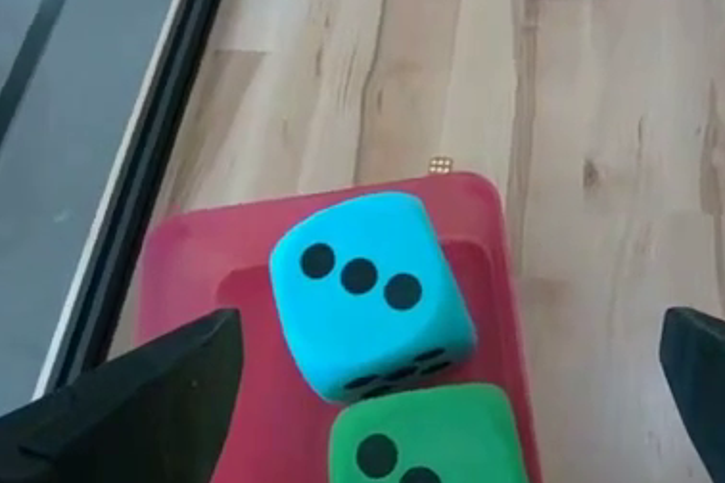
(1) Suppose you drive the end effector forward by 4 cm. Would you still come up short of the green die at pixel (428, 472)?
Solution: yes
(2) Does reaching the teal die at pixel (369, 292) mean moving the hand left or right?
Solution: left
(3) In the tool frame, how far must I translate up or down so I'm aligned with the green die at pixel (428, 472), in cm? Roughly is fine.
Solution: 12 down
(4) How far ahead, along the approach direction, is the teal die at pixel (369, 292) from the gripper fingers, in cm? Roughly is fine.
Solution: 15
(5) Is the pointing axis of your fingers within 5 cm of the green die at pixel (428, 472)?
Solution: no
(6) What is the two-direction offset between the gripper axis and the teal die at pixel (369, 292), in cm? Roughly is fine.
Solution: 2 left / 7 down
